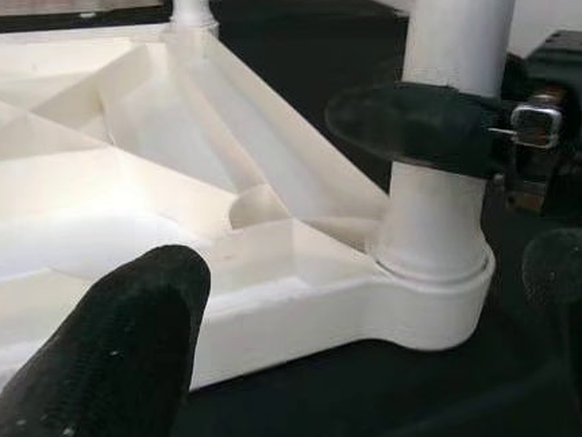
Which has the larger depth value, the surface at [407, 196] or the surface at [448, 119]?
Answer: surface at [407, 196]
What is the Euclidean distance between the surface at [26, 212] and the surface at [417, 155]? Measure in m. Leave out the unit.
Answer: 0.237
Compute the depth of the surface at [26, 212] in camera coordinates. Measure in m. Leave out the unit.
Answer: 0.326
